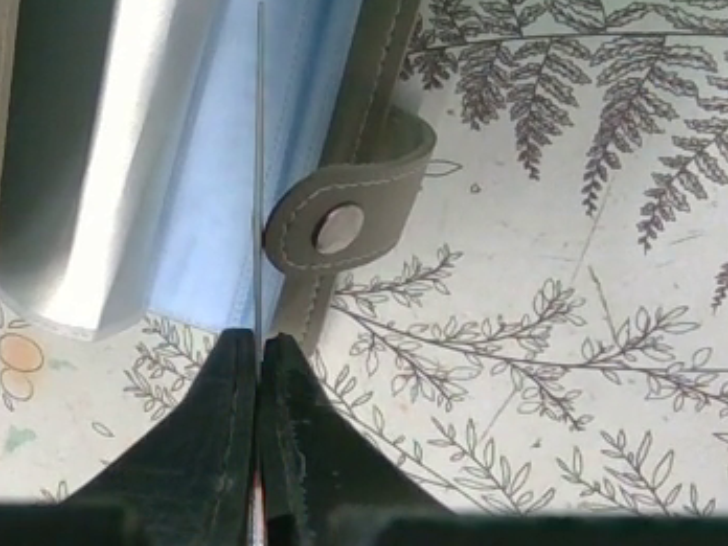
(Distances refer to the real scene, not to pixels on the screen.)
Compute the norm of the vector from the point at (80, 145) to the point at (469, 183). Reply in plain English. A straight line from the point at (80, 145) to the point at (469, 183) would be 7.7 centimetres long.
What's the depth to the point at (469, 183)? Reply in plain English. The photo places the point at (469, 183) at a depth of 18.4 centimetres.
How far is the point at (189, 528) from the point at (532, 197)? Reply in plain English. A straight line from the point at (189, 528) to the point at (532, 197) would be 12.5 centimetres long.
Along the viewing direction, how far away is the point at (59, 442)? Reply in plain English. Along the camera's viewing axis, the point at (59, 442) is 23.2 centimetres out.
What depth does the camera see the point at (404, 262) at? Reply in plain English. The range from the camera to the point at (404, 262) is 19.4 centimetres.
